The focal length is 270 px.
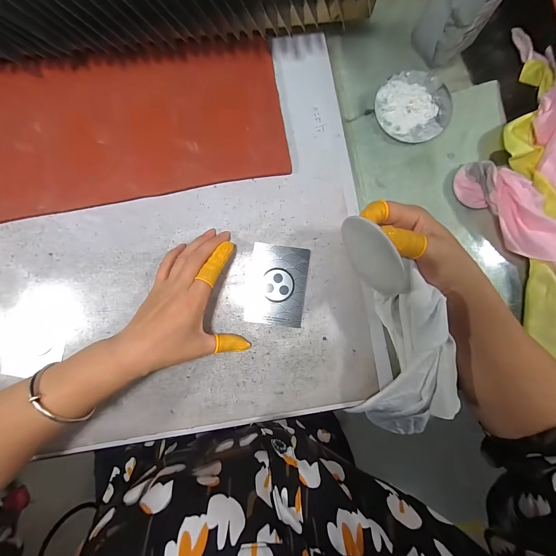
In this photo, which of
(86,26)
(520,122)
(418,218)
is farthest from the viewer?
(520,122)

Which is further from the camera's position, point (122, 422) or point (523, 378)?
point (122, 422)

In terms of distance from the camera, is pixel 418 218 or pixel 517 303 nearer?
pixel 418 218

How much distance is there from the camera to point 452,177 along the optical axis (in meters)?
0.30

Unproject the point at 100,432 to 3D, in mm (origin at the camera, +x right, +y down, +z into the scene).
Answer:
(-192, 167, 289)

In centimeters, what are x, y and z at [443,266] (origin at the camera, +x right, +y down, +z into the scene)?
(13.2, -0.9, 21.4)

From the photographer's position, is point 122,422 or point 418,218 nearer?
point 418,218

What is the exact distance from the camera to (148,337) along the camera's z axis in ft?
0.79

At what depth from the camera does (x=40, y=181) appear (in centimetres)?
30.7

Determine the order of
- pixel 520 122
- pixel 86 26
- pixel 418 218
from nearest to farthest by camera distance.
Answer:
pixel 418 218, pixel 86 26, pixel 520 122

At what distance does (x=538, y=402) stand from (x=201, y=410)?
12.16 inches

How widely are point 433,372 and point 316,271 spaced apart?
0.14m

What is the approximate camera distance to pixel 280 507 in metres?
0.16

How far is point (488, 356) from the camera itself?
9.52 inches

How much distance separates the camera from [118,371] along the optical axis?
23.0cm

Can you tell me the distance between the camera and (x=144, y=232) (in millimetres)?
304

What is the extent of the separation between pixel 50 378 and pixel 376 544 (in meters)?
0.27

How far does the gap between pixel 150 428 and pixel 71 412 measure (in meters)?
0.09

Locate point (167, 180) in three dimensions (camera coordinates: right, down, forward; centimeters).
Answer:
(-12.5, -11.1, 30.3)

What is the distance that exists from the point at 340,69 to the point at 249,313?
312mm

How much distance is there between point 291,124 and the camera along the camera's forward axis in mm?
308

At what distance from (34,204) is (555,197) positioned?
1.852 ft

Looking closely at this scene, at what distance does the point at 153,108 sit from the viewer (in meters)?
0.30
